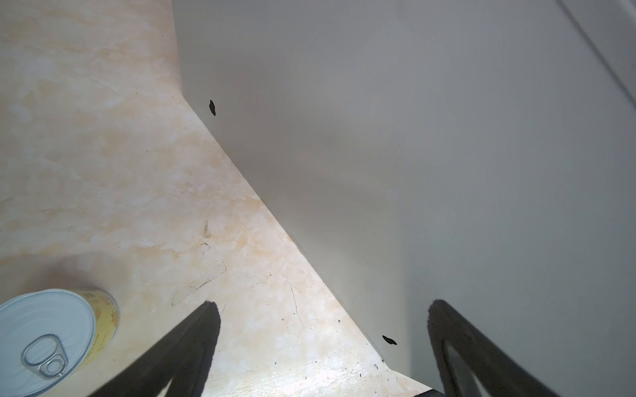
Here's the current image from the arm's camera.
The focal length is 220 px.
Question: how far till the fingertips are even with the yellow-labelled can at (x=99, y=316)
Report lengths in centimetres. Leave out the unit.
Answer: 7.5

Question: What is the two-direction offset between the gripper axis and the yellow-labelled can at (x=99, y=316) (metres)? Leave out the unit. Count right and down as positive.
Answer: [-0.204, 0.103]

